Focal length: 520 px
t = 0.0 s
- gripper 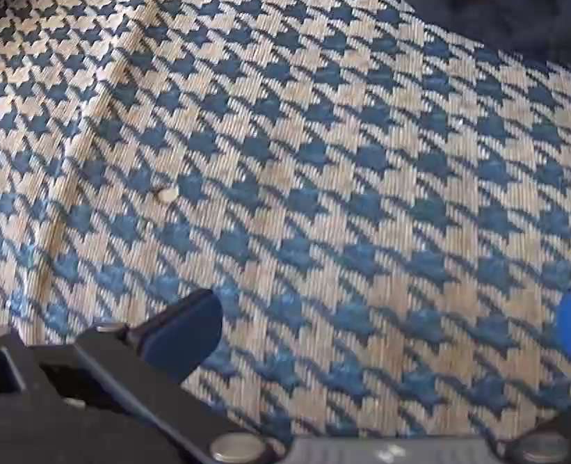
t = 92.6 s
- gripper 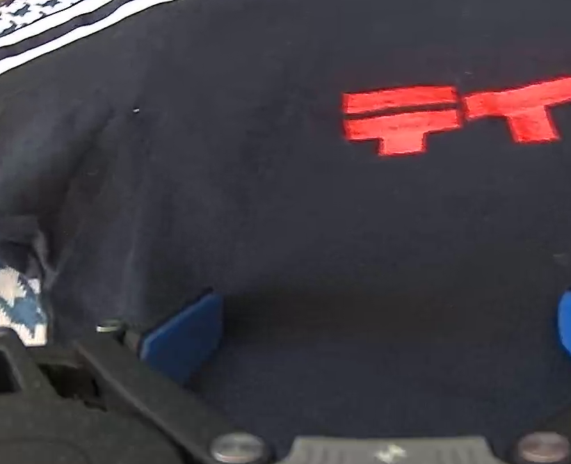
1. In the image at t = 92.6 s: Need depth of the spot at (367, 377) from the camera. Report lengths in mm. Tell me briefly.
Its depth is about 136 millimeters.
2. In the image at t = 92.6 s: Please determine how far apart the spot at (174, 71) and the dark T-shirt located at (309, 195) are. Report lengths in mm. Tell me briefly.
Somewhere around 88 millimeters.
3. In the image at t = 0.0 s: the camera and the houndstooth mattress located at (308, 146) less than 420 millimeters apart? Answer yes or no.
yes
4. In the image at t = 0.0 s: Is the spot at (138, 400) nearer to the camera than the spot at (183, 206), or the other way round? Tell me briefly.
That would be the spot at (138, 400).
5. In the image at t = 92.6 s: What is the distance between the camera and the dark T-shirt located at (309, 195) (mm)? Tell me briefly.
Maybe 168 millimeters.
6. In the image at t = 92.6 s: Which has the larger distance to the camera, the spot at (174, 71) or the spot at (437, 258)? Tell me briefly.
The spot at (174, 71) is deeper.
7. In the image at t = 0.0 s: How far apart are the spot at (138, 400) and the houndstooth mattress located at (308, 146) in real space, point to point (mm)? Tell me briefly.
Roughly 154 millimeters.
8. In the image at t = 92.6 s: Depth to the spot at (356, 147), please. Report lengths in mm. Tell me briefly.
Close to 174 millimeters.
